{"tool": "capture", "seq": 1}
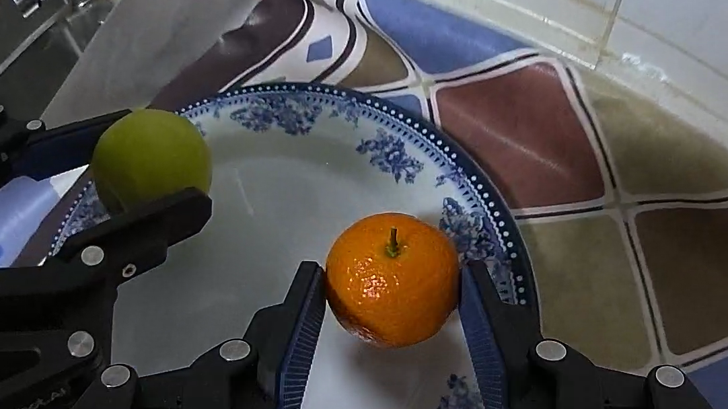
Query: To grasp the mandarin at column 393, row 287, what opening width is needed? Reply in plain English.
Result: Side to side, the width of the mandarin at column 393, row 287 is about 1.4 inches.
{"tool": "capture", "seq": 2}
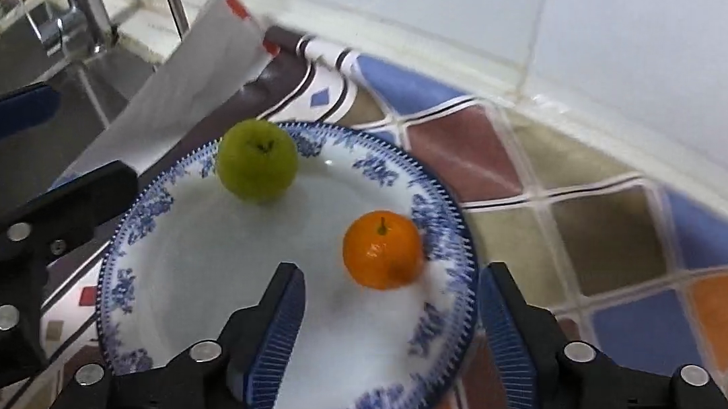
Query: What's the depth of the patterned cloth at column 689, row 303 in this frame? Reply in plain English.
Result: The depth at the patterned cloth at column 689, row 303 is 7.7 inches.
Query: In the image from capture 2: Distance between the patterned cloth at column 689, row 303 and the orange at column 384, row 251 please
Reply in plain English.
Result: The 3D distance between the patterned cloth at column 689, row 303 and the orange at column 384, row 251 comes to 7.6 inches.
